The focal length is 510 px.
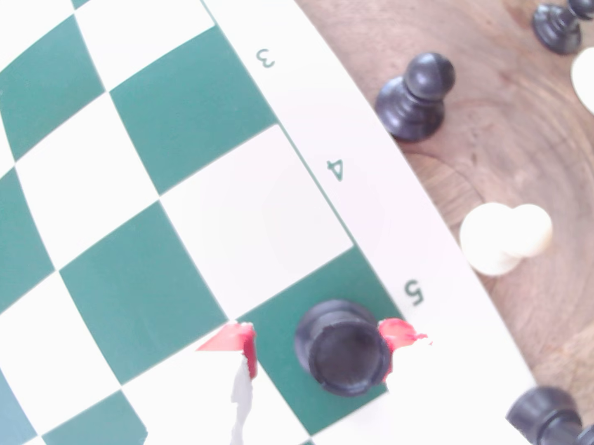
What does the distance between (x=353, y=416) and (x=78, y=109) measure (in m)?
0.12

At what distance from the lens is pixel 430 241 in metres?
0.13

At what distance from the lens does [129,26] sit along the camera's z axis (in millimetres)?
137

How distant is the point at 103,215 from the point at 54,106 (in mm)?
40

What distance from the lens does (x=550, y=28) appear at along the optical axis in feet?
0.43

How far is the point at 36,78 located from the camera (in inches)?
5.35

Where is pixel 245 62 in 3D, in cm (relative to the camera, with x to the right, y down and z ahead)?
(-1.5, -4.4, 13.5)

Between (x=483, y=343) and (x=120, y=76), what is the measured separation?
12.6cm

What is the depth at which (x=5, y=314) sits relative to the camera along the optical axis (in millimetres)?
127

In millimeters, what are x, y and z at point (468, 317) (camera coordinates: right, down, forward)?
(44, 25, 125)

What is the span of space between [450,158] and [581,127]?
0.05 metres

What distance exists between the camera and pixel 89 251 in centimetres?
12.9

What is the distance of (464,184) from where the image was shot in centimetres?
13.1

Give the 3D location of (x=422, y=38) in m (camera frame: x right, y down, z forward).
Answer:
(0.036, -0.054, 0.136)

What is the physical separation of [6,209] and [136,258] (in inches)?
1.95

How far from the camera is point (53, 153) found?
0.435ft

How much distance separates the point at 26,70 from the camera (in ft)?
0.45

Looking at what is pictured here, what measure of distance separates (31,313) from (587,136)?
0.574 feet
